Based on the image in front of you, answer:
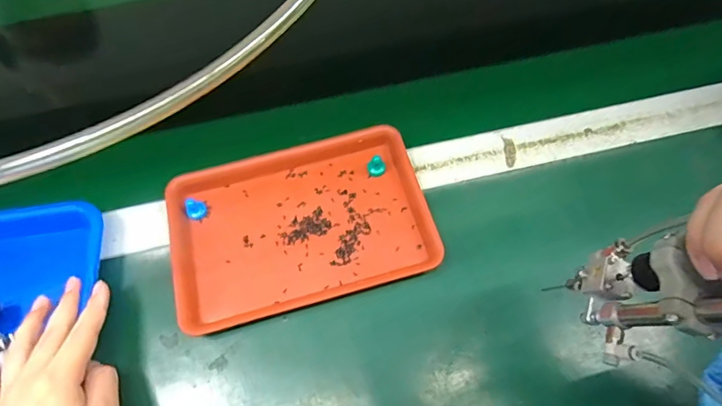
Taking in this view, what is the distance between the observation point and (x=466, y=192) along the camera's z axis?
43.0 centimetres

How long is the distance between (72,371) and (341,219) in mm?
244

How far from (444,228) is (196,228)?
239 mm

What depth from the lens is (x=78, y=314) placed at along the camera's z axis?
362 millimetres

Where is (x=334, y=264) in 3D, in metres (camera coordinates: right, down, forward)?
(-0.024, 0.057, 0.408)

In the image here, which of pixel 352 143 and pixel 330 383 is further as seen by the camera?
pixel 352 143

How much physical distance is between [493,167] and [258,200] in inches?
9.45

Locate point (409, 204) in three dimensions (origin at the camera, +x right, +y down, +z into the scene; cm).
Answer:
(4.7, 0.1, 42.9)

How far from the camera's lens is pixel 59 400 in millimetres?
307

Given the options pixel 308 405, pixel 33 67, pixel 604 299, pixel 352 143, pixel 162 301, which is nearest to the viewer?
pixel 604 299

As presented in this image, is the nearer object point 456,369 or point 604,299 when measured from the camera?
point 604,299

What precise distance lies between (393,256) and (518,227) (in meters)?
0.127

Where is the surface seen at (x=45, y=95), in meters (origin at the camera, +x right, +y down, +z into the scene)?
(-0.884, -0.299, 1.229)

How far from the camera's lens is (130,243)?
0.426m

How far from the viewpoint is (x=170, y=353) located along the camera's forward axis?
38.4 cm

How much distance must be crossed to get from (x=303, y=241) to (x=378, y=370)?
0.442ft

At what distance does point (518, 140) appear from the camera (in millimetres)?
464

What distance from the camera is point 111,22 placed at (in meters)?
1.269

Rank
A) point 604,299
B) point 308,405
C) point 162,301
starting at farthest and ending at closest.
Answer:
point 162,301
point 308,405
point 604,299

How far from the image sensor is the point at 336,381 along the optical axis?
366mm

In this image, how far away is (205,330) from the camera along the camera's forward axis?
0.377 m

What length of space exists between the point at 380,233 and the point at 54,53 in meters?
1.260

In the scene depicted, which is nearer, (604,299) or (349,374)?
(604,299)
